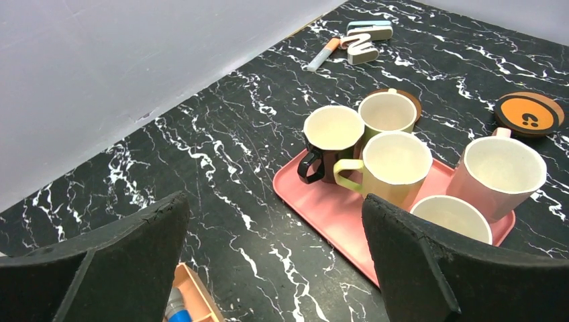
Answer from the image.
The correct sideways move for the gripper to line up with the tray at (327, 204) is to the right.
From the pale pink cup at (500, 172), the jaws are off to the left as seen in the photo.
